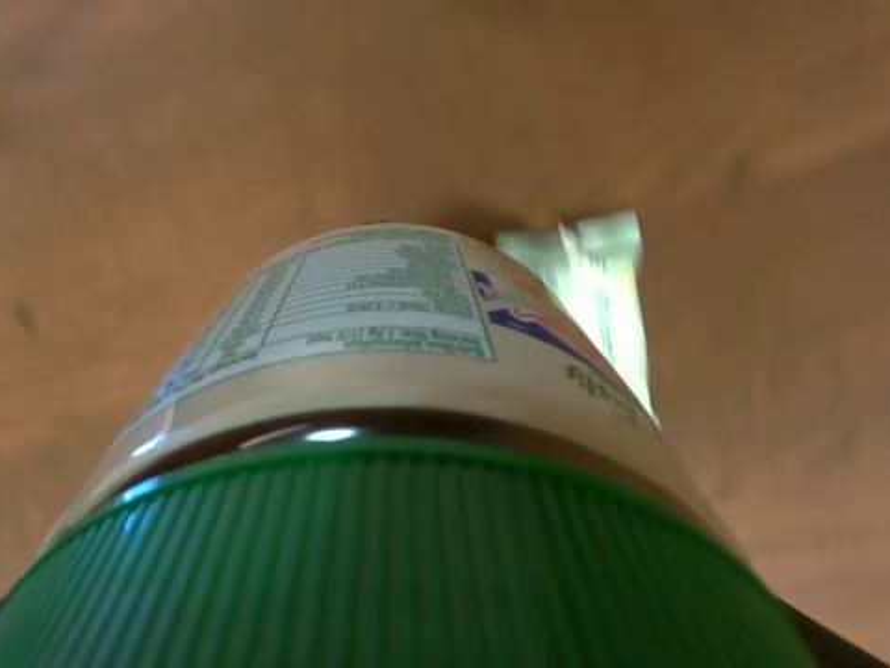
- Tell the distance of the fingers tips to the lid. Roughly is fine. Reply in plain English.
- That's about 0.04 m.
